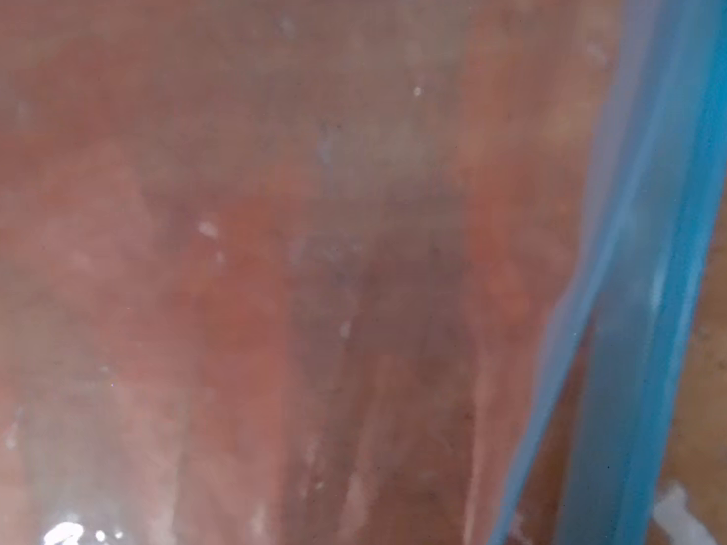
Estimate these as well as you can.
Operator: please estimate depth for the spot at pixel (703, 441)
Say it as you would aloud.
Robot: eight centimetres
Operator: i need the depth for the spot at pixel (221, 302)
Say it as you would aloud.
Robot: ten centimetres
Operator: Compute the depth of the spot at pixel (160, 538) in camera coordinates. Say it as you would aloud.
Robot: eleven centimetres
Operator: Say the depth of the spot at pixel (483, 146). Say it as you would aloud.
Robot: eight centimetres
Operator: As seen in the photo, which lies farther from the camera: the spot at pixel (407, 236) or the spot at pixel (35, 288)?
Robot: the spot at pixel (35, 288)
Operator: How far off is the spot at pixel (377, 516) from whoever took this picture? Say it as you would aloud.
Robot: ten centimetres
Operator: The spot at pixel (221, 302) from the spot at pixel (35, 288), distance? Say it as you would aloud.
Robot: three centimetres
